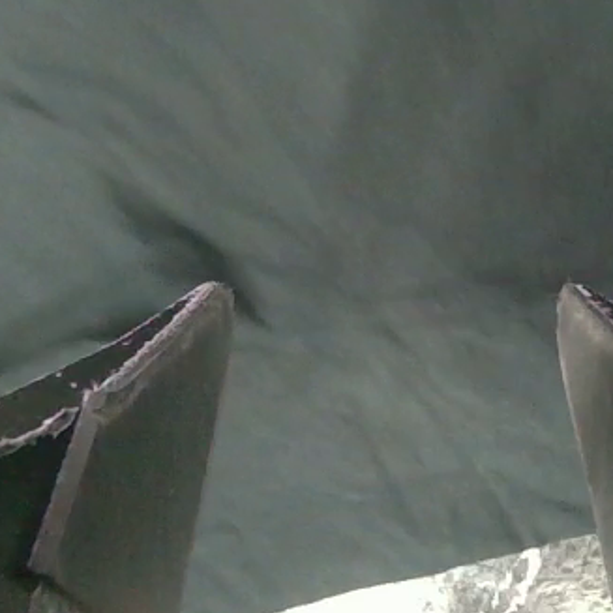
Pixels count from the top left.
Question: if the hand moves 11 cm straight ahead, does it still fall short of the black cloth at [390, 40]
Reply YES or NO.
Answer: NO

